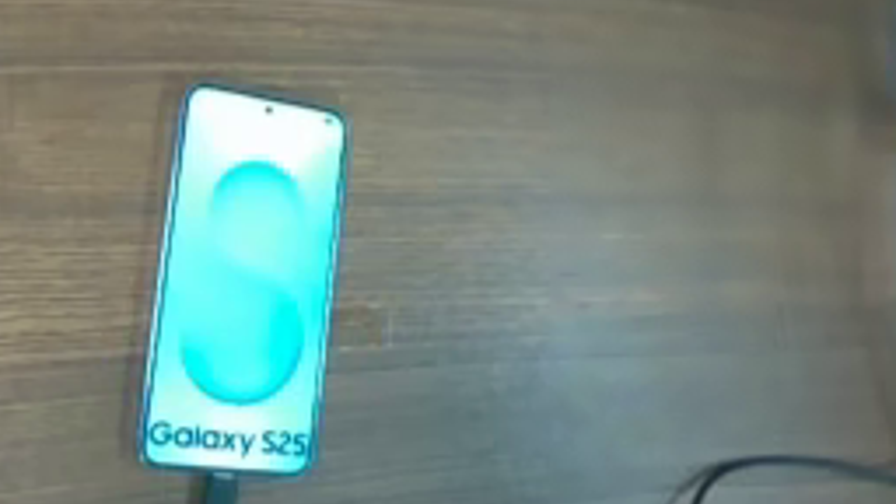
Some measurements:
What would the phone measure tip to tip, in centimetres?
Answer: ~14.3 cm
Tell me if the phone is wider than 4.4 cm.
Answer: Yes
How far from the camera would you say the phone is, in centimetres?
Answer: ~44.7 cm
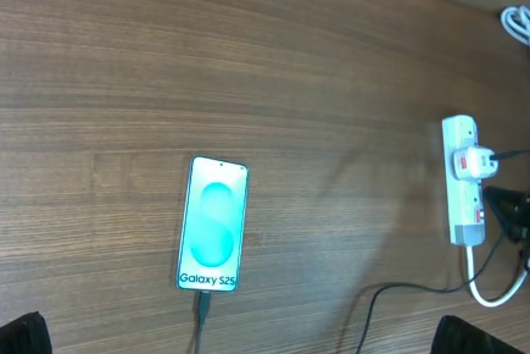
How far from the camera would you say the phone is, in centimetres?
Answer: ~44.7 cm
